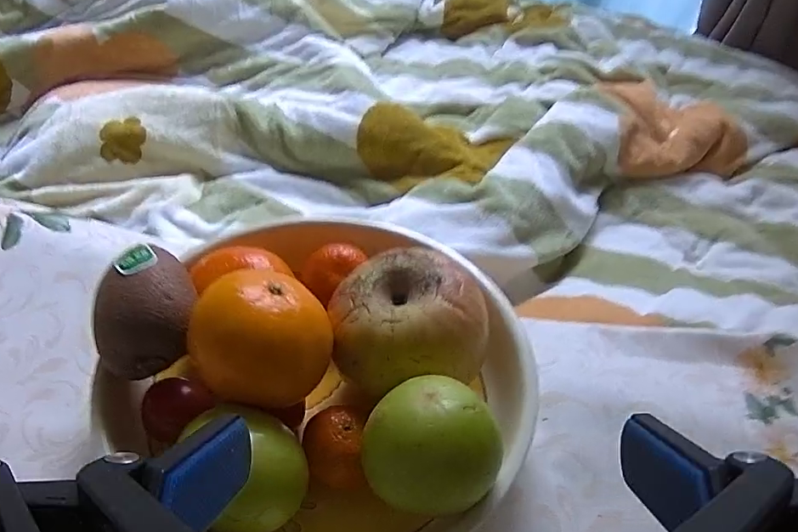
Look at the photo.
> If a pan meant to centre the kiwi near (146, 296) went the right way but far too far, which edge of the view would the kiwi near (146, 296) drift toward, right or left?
Right.
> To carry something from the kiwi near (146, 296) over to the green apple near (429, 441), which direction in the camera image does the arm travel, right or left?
Right.
